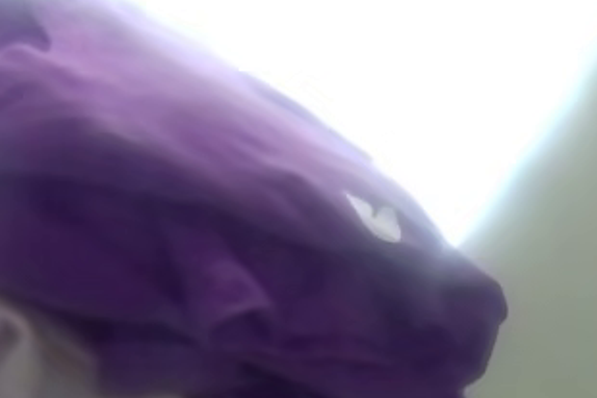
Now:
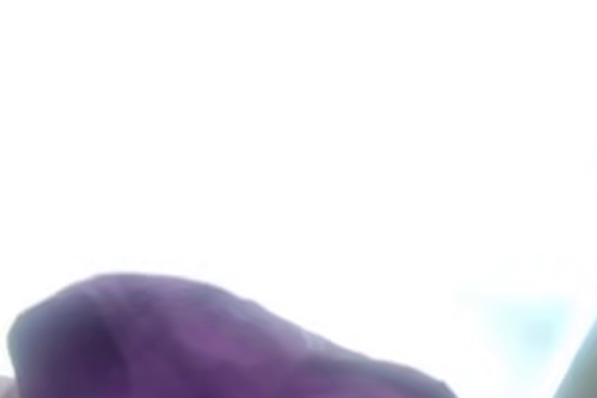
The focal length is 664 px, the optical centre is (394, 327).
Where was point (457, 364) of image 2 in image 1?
hidden
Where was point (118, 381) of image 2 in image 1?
[35, 45]
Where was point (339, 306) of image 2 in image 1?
hidden
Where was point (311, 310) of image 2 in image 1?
hidden
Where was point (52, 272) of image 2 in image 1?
out of view
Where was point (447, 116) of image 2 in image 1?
out of view
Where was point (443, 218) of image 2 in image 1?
[366, 42]
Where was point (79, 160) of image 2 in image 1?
out of view
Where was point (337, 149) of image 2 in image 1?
out of view
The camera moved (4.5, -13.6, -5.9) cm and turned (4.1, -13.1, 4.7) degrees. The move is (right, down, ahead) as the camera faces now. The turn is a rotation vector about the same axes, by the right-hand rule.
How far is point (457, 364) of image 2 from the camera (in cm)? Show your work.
Match in image 1: hidden, so can't triangulate
Estimated depth ~ 81.6 cm
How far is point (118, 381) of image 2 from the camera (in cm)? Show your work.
Match in image 1: (35, 45)
Lens distortion: too large to triangulate
Estimated depth ~ 36.6 cm
